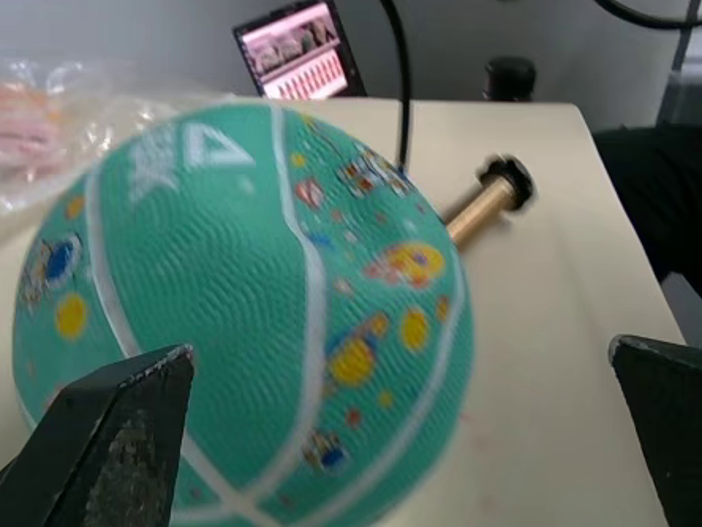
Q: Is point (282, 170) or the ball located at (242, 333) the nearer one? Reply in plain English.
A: Comparing point (282, 170) and the ball located at (242, 333), the smaller distance from the camera belongs to the ball located at (242, 333).
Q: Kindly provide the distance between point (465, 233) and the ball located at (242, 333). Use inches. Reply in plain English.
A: The ball located at (242, 333) lies at a distance from point (465, 233) of about 12.2 in.
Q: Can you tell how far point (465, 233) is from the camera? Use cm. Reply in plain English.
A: Looking through the camera, point (465, 233) is about 44.2 cm away.
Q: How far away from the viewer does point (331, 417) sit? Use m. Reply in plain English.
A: From the viewpoint of this photo, point (331, 417) is 0.158 m away.
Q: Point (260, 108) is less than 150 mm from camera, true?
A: no
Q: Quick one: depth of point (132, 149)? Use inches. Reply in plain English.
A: Point (132, 149) is at a depth of 7.5 in.
